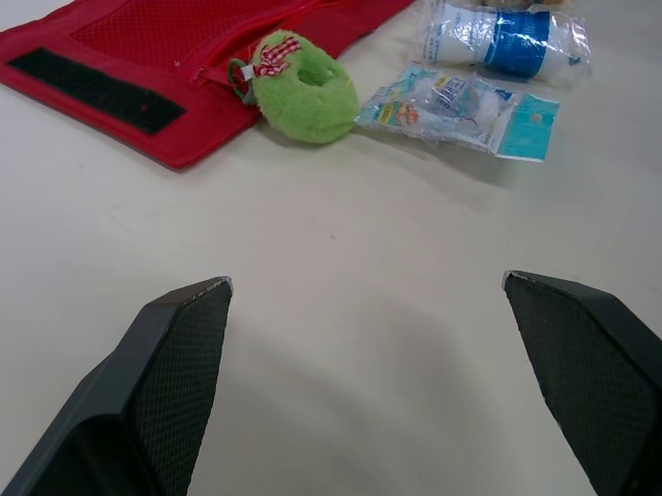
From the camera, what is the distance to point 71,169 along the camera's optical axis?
0.16 m

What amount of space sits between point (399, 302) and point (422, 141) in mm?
98

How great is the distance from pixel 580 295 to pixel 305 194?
113 millimetres

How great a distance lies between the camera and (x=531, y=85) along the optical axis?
0.796 feet

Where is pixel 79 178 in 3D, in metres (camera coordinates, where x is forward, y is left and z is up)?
(0.157, 0.100, 0.029)

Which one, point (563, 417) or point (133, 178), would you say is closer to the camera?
point (563, 417)

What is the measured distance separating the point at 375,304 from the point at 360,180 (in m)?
0.06

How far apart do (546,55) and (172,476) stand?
10.76 inches

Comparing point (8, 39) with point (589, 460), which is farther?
point (8, 39)

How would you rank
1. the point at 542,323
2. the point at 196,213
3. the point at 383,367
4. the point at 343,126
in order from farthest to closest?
the point at 343,126, the point at 196,213, the point at 383,367, the point at 542,323

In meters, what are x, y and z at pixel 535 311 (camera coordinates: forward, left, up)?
(0.088, -0.044, -0.013)

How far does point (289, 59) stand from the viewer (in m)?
0.19

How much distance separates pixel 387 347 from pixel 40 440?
90 mm

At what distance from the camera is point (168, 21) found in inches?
9.53

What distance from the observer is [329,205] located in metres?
0.17

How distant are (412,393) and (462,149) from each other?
0.424ft

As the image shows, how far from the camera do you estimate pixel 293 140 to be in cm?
18.9

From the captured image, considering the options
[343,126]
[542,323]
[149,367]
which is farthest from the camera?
[343,126]

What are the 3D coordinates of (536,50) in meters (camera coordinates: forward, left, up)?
(0.233, -0.118, 0.117)

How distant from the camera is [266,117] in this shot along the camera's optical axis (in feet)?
0.61

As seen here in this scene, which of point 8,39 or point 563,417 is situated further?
point 8,39

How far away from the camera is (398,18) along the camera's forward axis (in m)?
0.29

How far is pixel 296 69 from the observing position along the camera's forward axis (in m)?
0.19
